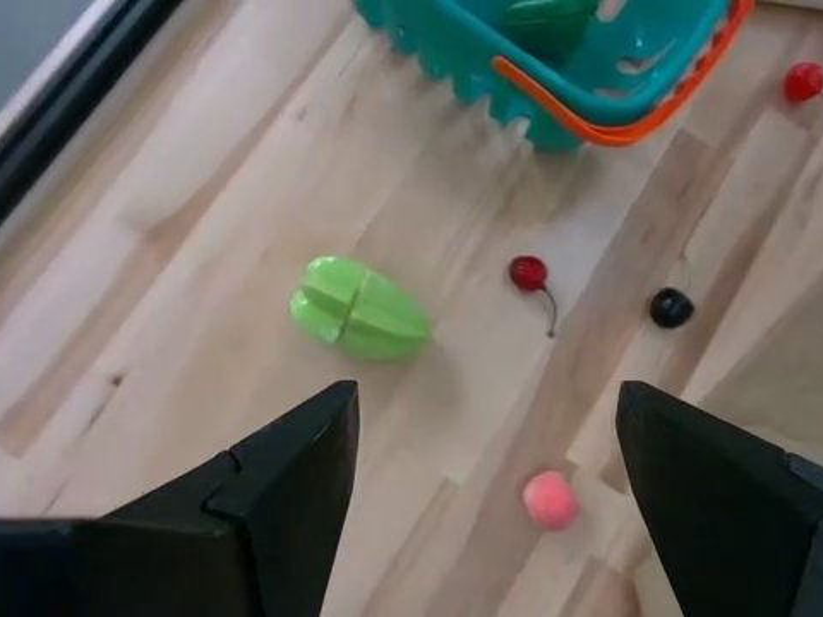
Input: To list the dark ball at pixel <672, 307> after the red cherry at pixel <527, 271> when naming things across the image from one edge to the other, which edge, left or right, do you begin at?
Output: Left.
Input: Suppose the photo fades out column by column, beginning on the left. Is the pink ball at pixel <551, 499> gone before the middle of the picture?
Output: No.
Input: Drawing a vertical divider line midway between the dark ball at pixel <672, 307> and the red cherry at pixel <527, 271>, which side of it is the red cherry at pixel <527, 271> on, left or right?
Output: Left.
Input: In pixel coordinates with the origin at the top-left and y increasing downward, which has the larger y value: the pink ball at pixel <551, 499> or the red cherry at pixel <527, 271>?
Output: The pink ball.
Input: Suppose the gripper picks items starting from the bottom of the frame and working up. Which of the pink ball at pixel <551, 499> or the dark ball at pixel <672, 307> does it pick first?
Output: The pink ball.
